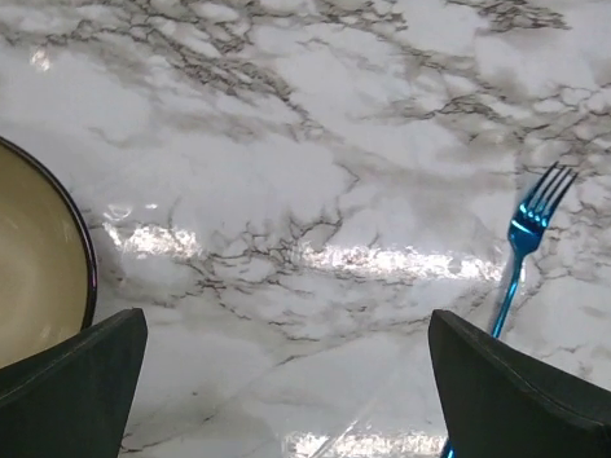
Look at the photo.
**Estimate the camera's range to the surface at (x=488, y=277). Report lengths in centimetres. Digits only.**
31.0

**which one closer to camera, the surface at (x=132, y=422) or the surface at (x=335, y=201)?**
surface at (x=132, y=422)

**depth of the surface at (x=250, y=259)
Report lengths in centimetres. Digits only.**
27.7

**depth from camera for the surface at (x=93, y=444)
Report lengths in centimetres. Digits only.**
11.3

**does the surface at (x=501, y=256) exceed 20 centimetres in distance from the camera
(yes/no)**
yes

